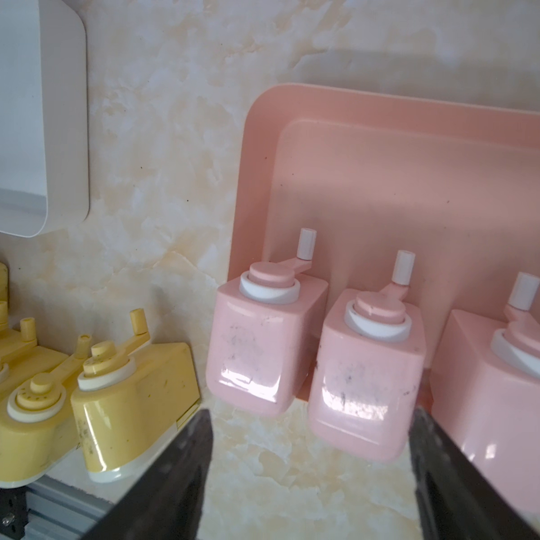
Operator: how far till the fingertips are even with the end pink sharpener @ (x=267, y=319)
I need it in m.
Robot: 0.07 m
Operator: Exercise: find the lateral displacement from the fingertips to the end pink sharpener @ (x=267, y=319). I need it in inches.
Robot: left 1 in
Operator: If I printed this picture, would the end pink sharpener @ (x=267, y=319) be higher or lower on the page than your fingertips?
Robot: higher
